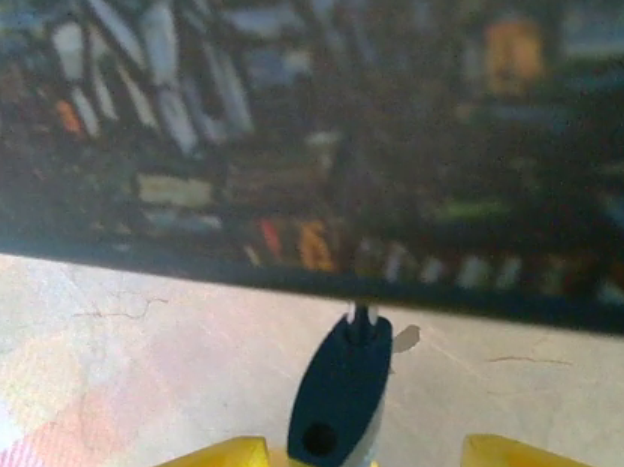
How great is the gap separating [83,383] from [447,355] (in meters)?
0.208

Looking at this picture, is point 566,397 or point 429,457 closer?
point 566,397

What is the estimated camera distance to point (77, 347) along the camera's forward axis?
10.57 inches

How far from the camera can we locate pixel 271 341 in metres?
0.176

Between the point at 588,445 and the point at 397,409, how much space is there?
0.049m

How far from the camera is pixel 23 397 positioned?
0.352 m

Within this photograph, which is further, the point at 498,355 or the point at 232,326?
the point at 232,326

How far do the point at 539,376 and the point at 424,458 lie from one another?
0.050 meters

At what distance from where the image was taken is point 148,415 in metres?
0.255

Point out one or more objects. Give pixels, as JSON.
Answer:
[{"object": "starry-night tin", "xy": [331, 59]}, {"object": "blue padlock", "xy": [343, 391]}]

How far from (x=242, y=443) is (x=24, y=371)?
0.287 m

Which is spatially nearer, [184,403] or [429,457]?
[429,457]

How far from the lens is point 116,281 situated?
21.9 centimetres

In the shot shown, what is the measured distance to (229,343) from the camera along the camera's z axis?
190mm

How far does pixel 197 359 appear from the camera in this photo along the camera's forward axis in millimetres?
207

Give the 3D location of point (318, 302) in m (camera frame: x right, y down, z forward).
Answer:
(0.002, 0.018, 0.156)

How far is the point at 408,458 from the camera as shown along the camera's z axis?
0.527 feet

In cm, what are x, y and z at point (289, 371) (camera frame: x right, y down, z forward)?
(-0.7, 4.1, 17.7)
